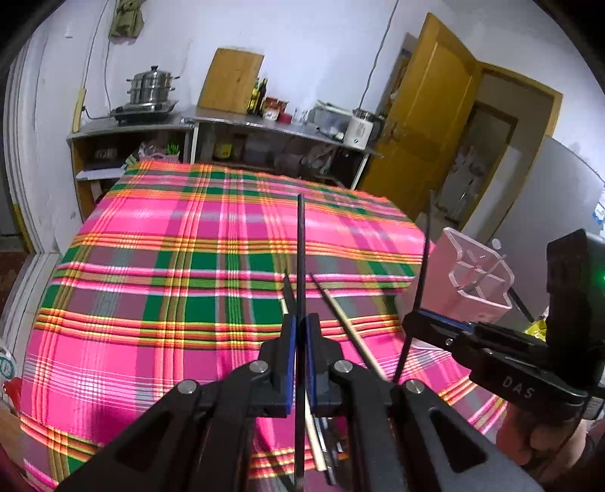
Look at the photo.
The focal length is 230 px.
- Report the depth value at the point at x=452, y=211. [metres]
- 3.296 m, roughly.
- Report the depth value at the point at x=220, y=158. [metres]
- 1.335 m, roughly.
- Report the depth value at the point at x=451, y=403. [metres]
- 0.215 m, roughly.
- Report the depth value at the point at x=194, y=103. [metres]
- 1.130 m, roughly.
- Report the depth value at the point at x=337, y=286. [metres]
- 0.323 m, roughly.
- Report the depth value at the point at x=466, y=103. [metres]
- 1.206 m, roughly.
